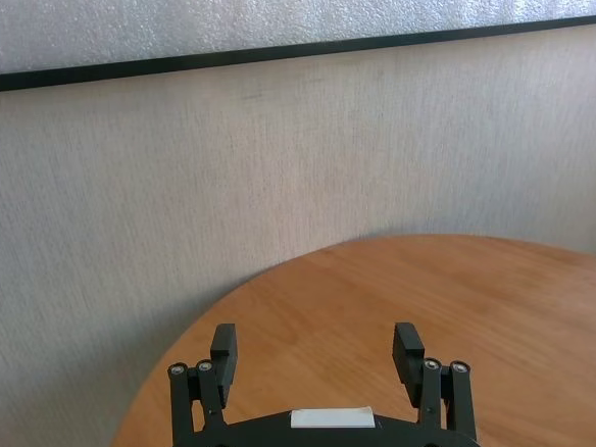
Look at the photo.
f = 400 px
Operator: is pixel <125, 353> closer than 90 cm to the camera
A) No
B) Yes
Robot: B) Yes
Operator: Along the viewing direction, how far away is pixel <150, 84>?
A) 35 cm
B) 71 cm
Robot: A) 35 cm
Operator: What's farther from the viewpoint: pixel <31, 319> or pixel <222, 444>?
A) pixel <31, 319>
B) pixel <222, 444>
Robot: A) pixel <31, 319>
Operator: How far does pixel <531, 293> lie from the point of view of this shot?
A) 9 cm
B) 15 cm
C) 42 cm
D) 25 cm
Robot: C) 42 cm
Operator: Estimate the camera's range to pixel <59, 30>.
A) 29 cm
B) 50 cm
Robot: A) 29 cm
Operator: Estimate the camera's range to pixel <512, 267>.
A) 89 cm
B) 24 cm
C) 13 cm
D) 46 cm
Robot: D) 46 cm
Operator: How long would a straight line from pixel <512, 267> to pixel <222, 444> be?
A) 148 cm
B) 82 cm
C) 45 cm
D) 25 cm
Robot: C) 45 cm
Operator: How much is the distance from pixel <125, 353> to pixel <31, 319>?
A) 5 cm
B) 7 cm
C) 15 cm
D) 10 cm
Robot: D) 10 cm
